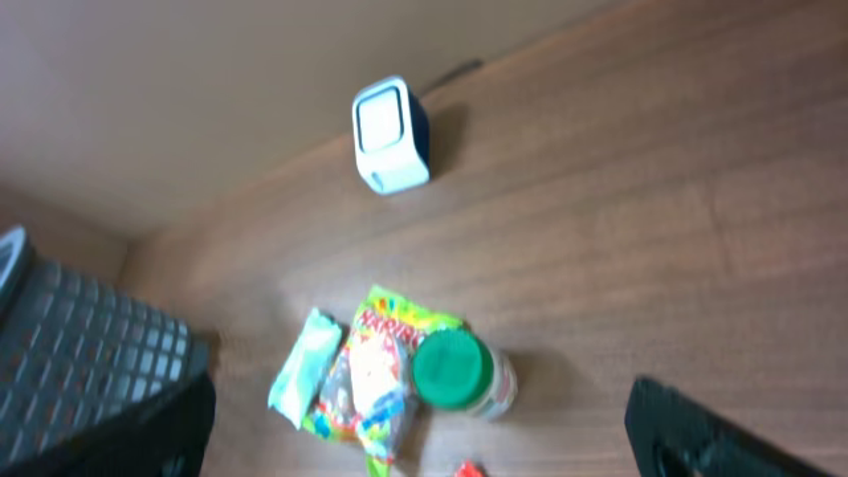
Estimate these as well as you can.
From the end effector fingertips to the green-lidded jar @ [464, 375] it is 10 in.
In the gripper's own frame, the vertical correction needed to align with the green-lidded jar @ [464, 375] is 7 in down.
